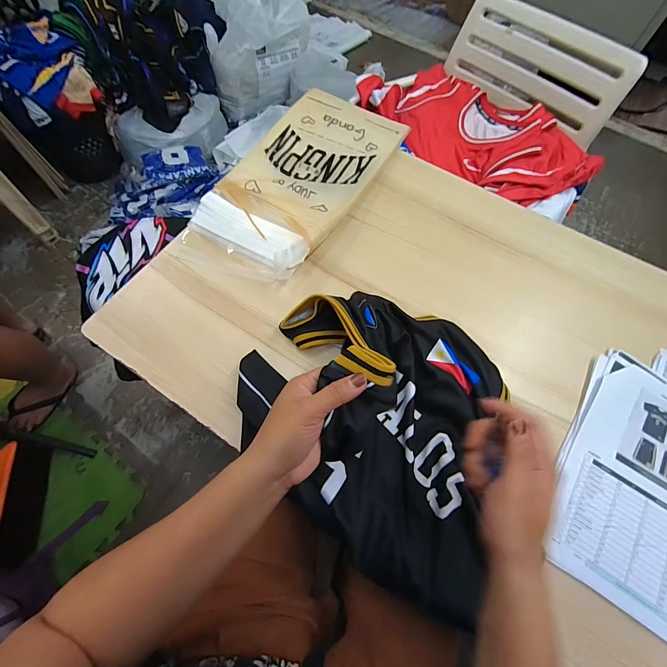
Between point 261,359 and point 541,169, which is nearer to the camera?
point 261,359

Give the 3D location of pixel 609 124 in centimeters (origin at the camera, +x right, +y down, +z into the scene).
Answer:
(174.6, -132.0, 200.6)

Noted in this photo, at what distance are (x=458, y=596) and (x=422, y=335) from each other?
29.0 centimetres

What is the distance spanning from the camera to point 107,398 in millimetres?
1068

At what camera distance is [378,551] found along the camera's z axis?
0.36 meters

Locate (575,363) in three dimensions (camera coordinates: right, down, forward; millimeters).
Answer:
(351, 43, 463)

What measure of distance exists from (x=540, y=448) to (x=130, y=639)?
35.8 cm

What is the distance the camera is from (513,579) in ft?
0.80

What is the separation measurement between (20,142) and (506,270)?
1.66 metres

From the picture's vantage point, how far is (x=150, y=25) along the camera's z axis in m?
1.28

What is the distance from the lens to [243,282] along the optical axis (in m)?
0.51

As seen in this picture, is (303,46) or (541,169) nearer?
(541,169)

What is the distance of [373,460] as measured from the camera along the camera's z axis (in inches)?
15.70

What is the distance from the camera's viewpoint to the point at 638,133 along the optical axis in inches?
76.35

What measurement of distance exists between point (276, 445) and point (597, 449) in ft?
1.34

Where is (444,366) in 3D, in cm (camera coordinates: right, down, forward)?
(14.7, 4.3, 42.7)

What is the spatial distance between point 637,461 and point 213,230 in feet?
2.22

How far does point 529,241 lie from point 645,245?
1608 millimetres

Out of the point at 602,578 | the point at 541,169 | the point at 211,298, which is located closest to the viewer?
the point at 602,578

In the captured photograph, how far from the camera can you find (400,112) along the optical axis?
2.753 ft

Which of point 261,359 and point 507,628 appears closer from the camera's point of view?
point 507,628

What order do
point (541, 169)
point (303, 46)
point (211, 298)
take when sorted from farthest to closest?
point (303, 46) > point (541, 169) > point (211, 298)

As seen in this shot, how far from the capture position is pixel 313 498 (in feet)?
1.21
